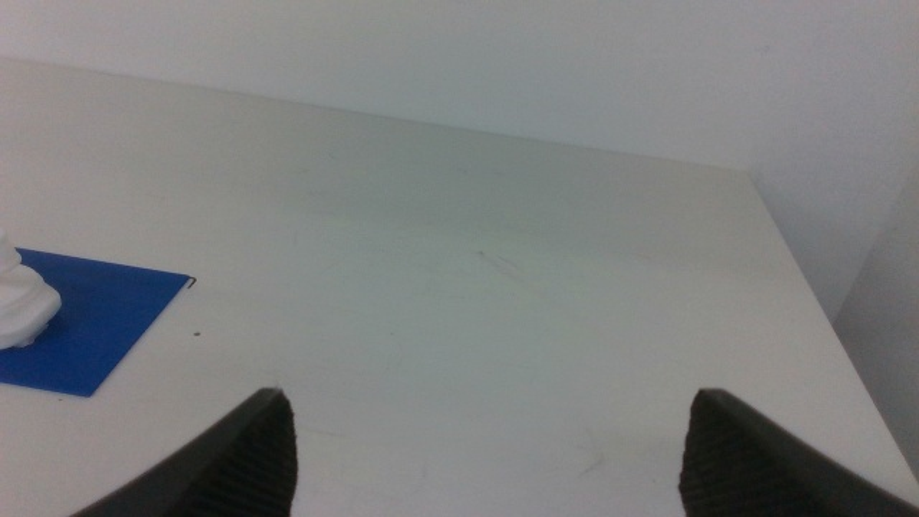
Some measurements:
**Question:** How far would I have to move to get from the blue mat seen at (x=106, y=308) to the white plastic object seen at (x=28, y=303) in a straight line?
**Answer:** Roughly 0.046 m.

